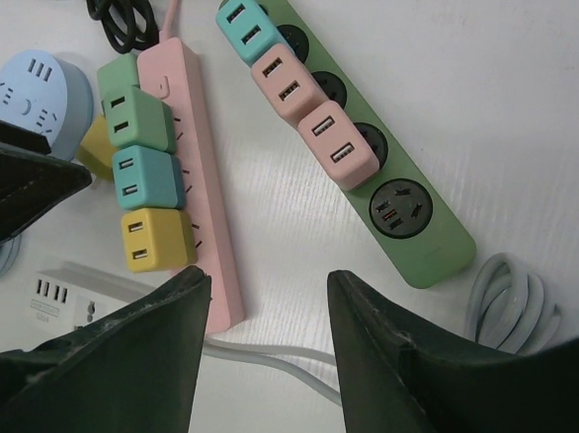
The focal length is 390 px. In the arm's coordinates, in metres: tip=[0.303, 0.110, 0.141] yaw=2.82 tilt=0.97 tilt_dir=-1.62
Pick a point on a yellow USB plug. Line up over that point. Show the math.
Yellow USB plug: pixel (159, 243)
Spot straight below the gripper: (338, 261)
Gap right in the picture ≈ -0.101 m
Gap up in the picture ≈ 0.012 m
Picture right, in the arm's axes = (cos(yaw), sin(yaw)) = (cos(2.82), sin(2.82)) = (-0.949, 0.316)
Picture up, in the arm's axes = (-sin(yaw), cos(yaw)) = (-0.316, -0.949)
Move = gap right × picture right + gap up × picture up = -0.101 × (-0.949, 0.316) + 0.012 × (-0.316, -0.949) = (0.092, -0.043) m
Target = tip + move = (0.303, 0.110) + (0.092, -0.043) = (0.395, 0.067) m
Distance to move = √(0.092² + (-0.043)²) = 0.102 m
Lined up before moving (within 0.02 m)? 0.102 ≥ 0.02, so no
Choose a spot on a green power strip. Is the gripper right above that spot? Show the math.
Green power strip: pixel (429, 249)
Spot straight below the gripper: (338, 261)
Gap right in the picture ≈ 0.059 m
Gap up in the picture ≈ 0.009 m
Picture right, in the arm's axes = (cos(yaw), sin(yaw)) = (cos(2.82), sin(2.82)) = (-0.949, 0.316)
Picture up, in the arm's axes = (-sin(yaw), cos(yaw)) = (-0.316, -0.949)
Move = gap right × picture right + gap up × picture up = 0.059 × (-0.949, 0.316) + 0.009 × (-0.316, -0.949) = (-0.059, 0.010) m
Target = tip + move = (0.303, 0.110) + (-0.059, 0.010) = (0.244, 0.120) m
Distance to move = √((-0.059)² + 0.010²) = 0.060 m
Lined up (within 0.02 m)? 0.060 ≥ 0.02, so no
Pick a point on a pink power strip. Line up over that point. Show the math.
Pink power strip: pixel (170, 75)
Spot straight below the gripper: (338, 261)
Gap right in the picture ≈ -0.124 m
Gap up in the picture ≈ 0.142 m
Picture right, in the arm's axes = (cos(yaw), sin(yaw)) = (cos(2.82), sin(2.82)) = (-0.949, 0.316)
Picture up, in the arm's axes = (-sin(yaw), cos(yaw)) = (-0.316, -0.949)
Move = gap right × picture right + gap up × picture up = -0.124 × (-0.949, 0.316) + 0.142 × (-0.316, -0.949) = (0.073, -0.174) m
Target = tip + move = (0.303, 0.110) + (0.073, -0.174) = (0.376, -0.064) m
Distance to move = √(0.073² + (-0.174)²) = 0.189 m
Lined up before moving (within 0.02 m)? 0.189 ≥ 0.02, so no
